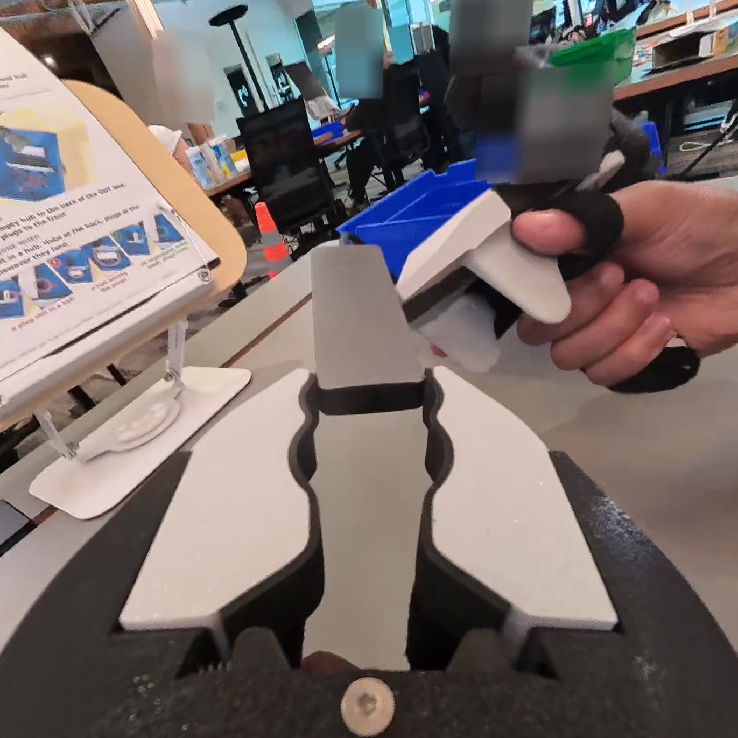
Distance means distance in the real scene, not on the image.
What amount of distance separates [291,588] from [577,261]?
18.3cm

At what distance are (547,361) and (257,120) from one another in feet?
9.088

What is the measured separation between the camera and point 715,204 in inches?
7.66

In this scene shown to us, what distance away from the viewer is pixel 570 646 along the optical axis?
0.181 feet

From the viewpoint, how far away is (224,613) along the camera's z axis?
60 millimetres

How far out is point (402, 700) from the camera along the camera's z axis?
0.152ft

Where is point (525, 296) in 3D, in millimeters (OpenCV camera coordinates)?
(62, -28, 175)

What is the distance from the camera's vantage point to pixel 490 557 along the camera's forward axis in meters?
0.067

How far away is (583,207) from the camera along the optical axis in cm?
18.0

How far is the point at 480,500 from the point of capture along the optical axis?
0.258 feet

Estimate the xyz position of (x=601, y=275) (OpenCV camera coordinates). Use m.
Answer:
(0.107, -0.041, 0.202)

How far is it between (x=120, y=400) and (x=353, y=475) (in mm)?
417

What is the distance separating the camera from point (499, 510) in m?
0.077

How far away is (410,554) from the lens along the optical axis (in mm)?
247

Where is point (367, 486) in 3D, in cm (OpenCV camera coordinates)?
(0.0, 8.7, 30.5)

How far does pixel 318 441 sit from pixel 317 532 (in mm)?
300

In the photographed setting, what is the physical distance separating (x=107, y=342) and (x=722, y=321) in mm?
404
